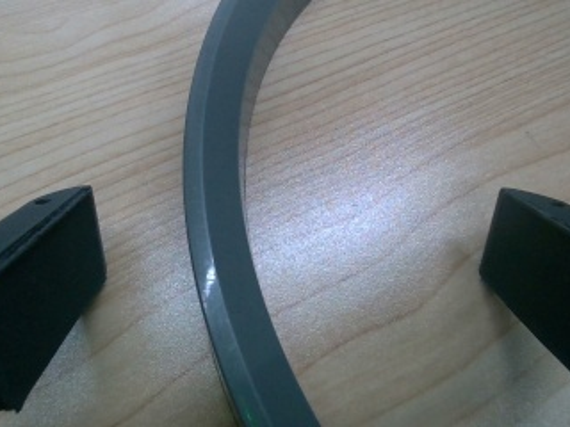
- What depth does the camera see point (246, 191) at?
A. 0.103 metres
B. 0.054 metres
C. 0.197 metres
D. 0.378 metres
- A
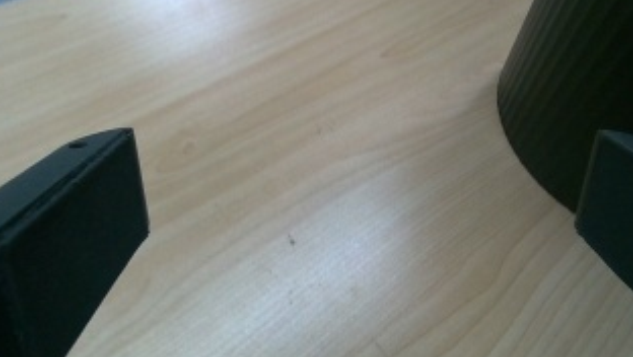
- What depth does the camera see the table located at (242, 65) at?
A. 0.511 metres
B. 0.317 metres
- B
